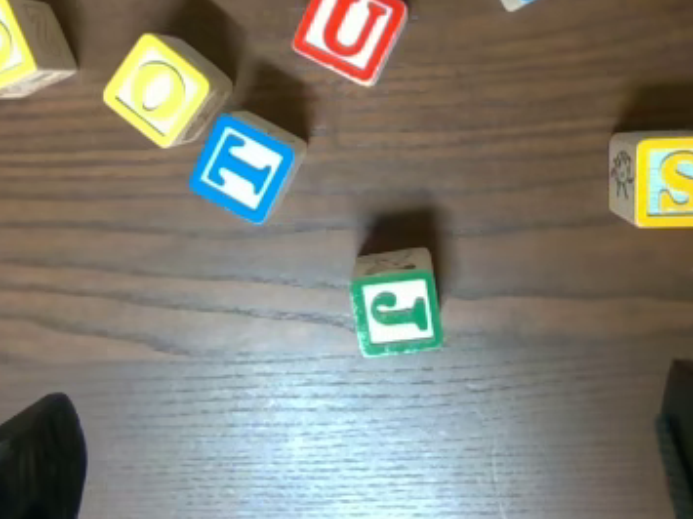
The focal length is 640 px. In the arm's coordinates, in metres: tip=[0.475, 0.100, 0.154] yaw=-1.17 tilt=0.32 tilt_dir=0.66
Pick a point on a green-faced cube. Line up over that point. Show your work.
Green-faced cube: at (393, 278)
Going straight down, the gripper lands at: (387, 240)
Offset right in the picture ≈ 0.003 m
Offset up in the picture ≈ -0.008 m
Picture right, in the arm's axes = (cos(yaw), sin(yaw)) = (cos(-1.17), sin(-1.17)) = (0.390, -0.921)
Picture up, in the arm's axes = (-sin(yaw), cos(yaw)) = (0.921, 0.390)
Move = offset right · picture right + offset up · picture up = 0.003 · (0.390, -0.921) + (-0.008) · (0.921, 0.390) = (-0.006, -0.006) m
New position = tip + move = (0.475, 0.100) + (-0.006, -0.006) = (0.469, 0.094) m
Distance to move = √((-0.006)² + (-0.006)²) = 0.008 m
Lined up already (within 0.02 m)? 0.008 < 0.02, so yes
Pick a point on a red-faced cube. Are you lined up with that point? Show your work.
Red-faced cube: at (350, 28)
Going straight down, the gripper lands at: (387, 240)
Offset right in the picture ≈ -0.012 m
Offset up in the picture ≈ 0.078 m
Picture right, in the arm's axes = (cos(yaw), sin(yaw)) = (cos(-1.17), sin(-1.17)) = (0.390, -0.921)
Picture up, in the arm's axes = (-sin(yaw), cos(yaw)) = (0.921, 0.390)
Move = offset right · picture right + offset up · picture up = -0.012 · (0.390, -0.921) + 0.078 · (0.921, 0.390) = (0.067, 0.041) m
New position = tip + move = (0.475, 0.100) + (0.067, 0.041) = (0.542, 0.141) m
Distance to move = √(0.067² + 0.041²) = 0.079 m
Lined up (within 0.02 m)? 0.079 ≥ 0.02, so no
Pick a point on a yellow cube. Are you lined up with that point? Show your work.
Yellow cube: at (2, 39)
Going straight down, the gripper lands at: (387, 240)
Offset right in the picture ≈ -0.135 m
Offset up in the picture ≈ 0.076 m
Picture right, in the arm's axes = (cos(yaw), sin(yaw)) = (cos(-1.17), sin(-1.17)) = (0.390, -0.921)
Picture up, in the arm's axes = (-sin(yaw), cos(yaw)) = (0.921, 0.390)
Move = offset right · picture right + offset up · picture up = -0.135 · (0.390, -0.921) + 0.076 · (0.921, 0.390) = (0.017, 0.154) m
New position = tip + move = (0.475, 0.100) + (0.017, 0.154) = (0.492, 0.254) m
Distance to move = √(0.017² + 0.154²) = 0.155 m
Lined up (within 0.02 m)? 0.155 ≥ 0.02, so no
